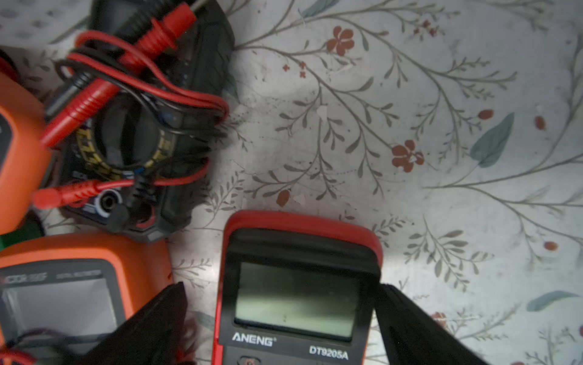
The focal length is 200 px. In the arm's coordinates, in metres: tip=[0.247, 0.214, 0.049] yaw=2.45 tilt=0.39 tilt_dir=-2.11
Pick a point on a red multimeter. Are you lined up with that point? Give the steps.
Red multimeter: at (296, 303)
Where the gripper would land: (285, 283)
Gap right in the picture ≈ 0.005 m
Gap up in the picture ≈ -0.010 m
Picture right, in the arm's axes = (cos(yaw), sin(yaw)) = (cos(2.45), sin(2.45)) = (-0.770, 0.638)
Picture up, in the arm's axes = (-sin(yaw), cos(yaw)) = (-0.638, -0.770)
Move = gap right × picture right + gap up × picture up = 0.005 × (-0.770, 0.638) + (-0.010) × (-0.638, -0.770) = (0.003, 0.011) m
Goal = tip + move = (0.247, 0.214) + (0.003, 0.011) = (0.250, 0.225) m
Distance to move = √(0.003² + 0.011²) = 0.011 m
Lined up (within 0.02 m)? 0.011 < 0.02, so yes
